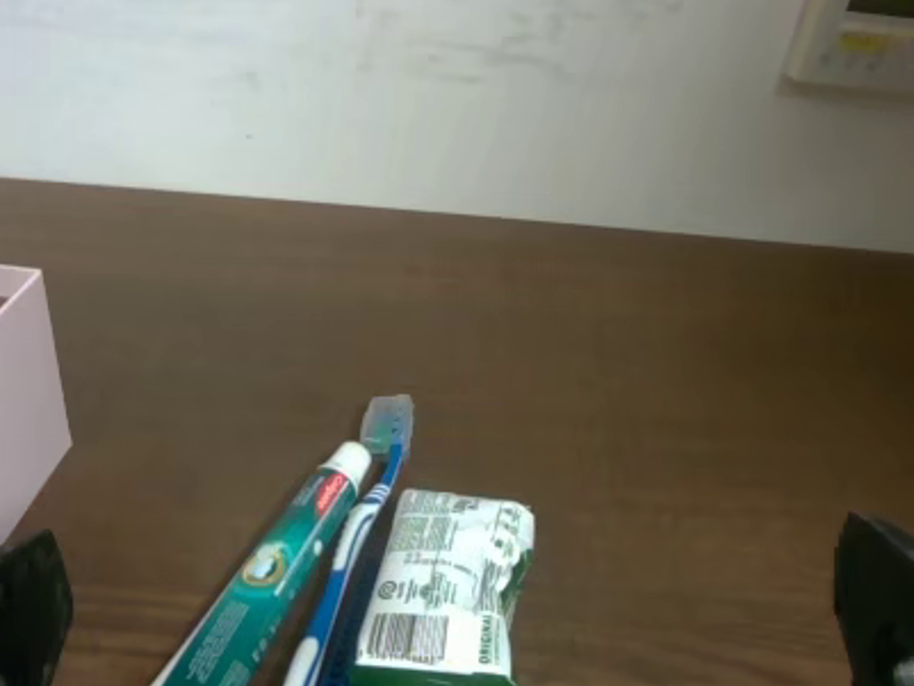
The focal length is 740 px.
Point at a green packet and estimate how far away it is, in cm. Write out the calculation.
Location: (431, 664)
Opposite edges: (371, 596), (512, 610)
Apparent size = sqrt((512 - 371)^2 + (610 - 596)^2) = 142 px
Physical size ≈ 4.8 cm
Distance from the camera = focal length * physical size / apparent size = 740 * 4.8 / 142 = 25.0 cm
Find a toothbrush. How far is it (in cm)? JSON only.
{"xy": [386, 434], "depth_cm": 35.4}
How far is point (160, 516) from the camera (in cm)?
31.5
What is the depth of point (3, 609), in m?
0.07
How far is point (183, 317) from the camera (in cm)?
45.0
